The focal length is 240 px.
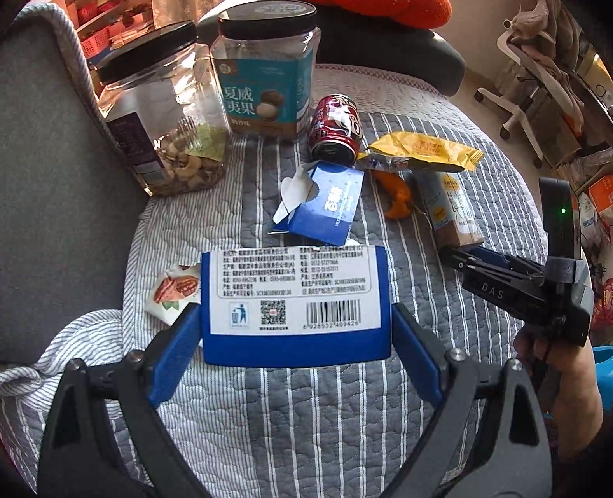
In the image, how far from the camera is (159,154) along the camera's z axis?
0.573 ft

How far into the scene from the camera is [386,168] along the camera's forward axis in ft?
0.775

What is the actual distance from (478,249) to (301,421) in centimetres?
25.2

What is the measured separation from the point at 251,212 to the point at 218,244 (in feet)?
0.148

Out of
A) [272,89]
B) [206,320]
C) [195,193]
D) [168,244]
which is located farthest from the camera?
[195,193]

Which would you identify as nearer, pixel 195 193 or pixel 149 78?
pixel 149 78

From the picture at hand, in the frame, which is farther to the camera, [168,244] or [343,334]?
[168,244]

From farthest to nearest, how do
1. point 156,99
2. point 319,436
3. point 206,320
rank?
1. point 319,436
2. point 156,99
3. point 206,320

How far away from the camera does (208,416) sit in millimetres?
160

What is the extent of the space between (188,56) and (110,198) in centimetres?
13.5

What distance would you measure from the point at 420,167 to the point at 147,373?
0.266 metres

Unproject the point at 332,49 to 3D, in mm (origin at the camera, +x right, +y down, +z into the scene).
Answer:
(52, -354, 314)

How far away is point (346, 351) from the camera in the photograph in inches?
3.98

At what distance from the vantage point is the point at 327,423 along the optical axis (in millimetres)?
170

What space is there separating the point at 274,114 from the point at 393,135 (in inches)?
5.56

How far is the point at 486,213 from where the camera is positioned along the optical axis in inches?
10.54

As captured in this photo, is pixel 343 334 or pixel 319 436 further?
pixel 319 436

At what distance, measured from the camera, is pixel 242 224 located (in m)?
0.224

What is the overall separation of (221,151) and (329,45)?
0.980ft

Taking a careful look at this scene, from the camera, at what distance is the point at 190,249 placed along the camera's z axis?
0.210m

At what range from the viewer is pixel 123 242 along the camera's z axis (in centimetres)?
17.3

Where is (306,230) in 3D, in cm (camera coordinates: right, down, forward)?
(0.0, -1.5, 19.3)

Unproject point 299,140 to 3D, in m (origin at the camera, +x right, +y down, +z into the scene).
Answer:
(-0.007, -0.128, 0.264)
